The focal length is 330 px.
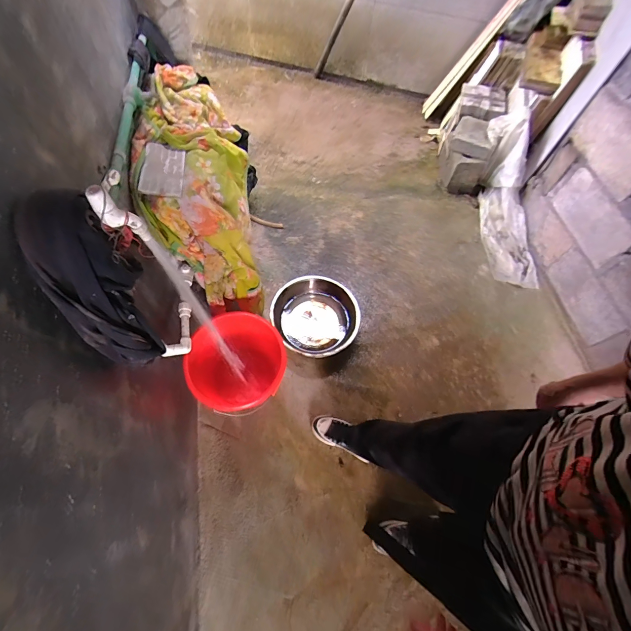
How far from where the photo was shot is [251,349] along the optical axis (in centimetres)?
115.8

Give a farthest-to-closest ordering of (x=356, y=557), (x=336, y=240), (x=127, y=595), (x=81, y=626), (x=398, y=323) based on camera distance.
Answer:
(x=336, y=240) > (x=398, y=323) > (x=356, y=557) > (x=127, y=595) > (x=81, y=626)

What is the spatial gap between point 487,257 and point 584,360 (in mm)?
573

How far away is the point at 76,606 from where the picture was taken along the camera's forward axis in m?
0.46

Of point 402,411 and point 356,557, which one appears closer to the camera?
point 356,557

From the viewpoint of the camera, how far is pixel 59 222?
419 mm

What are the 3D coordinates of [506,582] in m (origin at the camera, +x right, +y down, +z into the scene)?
(0.192, 0.269, 0.328)

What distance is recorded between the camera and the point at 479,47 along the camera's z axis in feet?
5.07

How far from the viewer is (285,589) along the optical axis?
39.72 inches

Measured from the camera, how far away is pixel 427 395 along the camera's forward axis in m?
1.28

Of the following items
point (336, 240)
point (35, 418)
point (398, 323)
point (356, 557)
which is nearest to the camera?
point (35, 418)

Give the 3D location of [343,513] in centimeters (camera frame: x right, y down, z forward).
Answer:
(9.3, 66.8, 110.0)

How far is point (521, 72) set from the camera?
147.4cm

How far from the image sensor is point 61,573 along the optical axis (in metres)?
0.43

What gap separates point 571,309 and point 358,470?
3.700 feet

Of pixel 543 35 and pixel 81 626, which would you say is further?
pixel 543 35

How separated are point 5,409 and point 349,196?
5.453 ft

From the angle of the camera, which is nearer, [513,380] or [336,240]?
[513,380]

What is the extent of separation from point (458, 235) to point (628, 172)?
2.052 feet

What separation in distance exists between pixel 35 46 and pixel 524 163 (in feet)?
5.67

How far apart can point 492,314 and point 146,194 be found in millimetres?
1379

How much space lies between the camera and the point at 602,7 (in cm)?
112.2

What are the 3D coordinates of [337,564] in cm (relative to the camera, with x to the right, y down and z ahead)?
(6.9, 80.5, 105.0)
